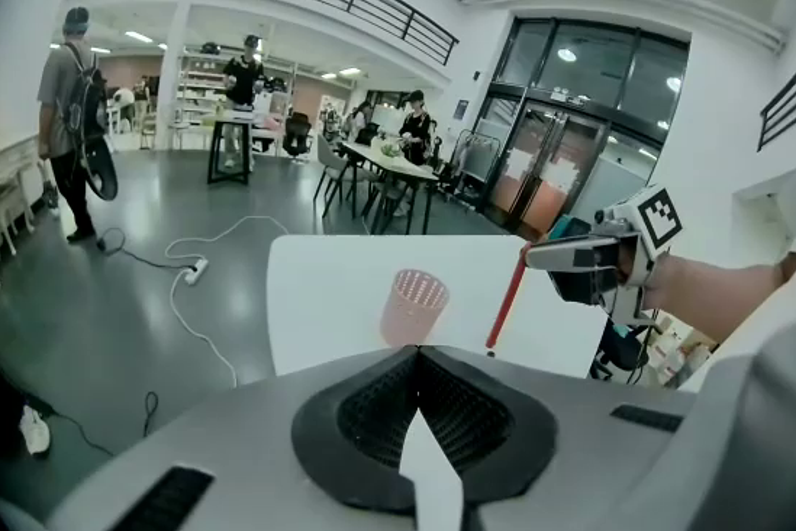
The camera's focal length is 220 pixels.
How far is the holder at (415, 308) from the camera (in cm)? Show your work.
Real size ≈ 7.6 cm
Edge pixels: (387, 301), (436, 319)
Apparent size = √((436 − 387)² + (319 − 301)²) = 52 px
Depth = focal length × real size / apparent size = 220 × 7.6 / 52 = 32.2 cm
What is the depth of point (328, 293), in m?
0.376
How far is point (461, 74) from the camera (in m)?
4.231
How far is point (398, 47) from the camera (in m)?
3.482
